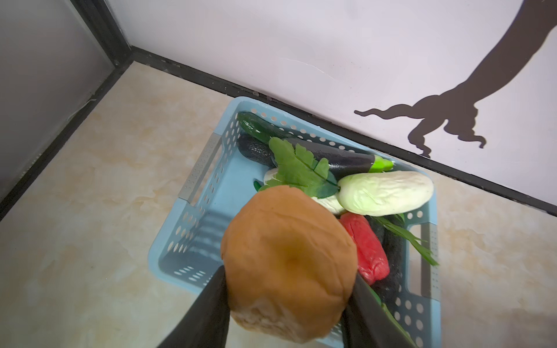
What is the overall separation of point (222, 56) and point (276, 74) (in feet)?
0.33

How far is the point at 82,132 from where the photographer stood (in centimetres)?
28.3

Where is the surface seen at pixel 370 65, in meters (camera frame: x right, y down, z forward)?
(0.136, -0.144, 0.299)

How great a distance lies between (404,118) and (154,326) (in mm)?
471

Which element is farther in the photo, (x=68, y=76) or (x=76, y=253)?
(x=68, y=76)

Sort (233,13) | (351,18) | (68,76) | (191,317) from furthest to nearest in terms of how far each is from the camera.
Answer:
(68,76) > (233,13) > (351,18) > (191,317)

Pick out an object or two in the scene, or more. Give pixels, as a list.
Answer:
- round orange-brown food (283, 256)

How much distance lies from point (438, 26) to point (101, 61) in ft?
1.75

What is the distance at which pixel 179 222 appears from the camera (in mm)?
192

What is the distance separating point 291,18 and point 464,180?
45.9cm

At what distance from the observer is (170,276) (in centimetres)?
17.6

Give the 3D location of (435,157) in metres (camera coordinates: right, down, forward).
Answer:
(0.326, -0.016, 0.412)

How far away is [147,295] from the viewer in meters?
0.23

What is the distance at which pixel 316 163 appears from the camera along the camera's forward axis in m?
0.23

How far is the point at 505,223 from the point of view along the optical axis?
370 mm

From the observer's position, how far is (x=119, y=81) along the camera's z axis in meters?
0.33

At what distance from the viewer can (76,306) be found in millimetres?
215

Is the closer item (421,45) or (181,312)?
(181,312)
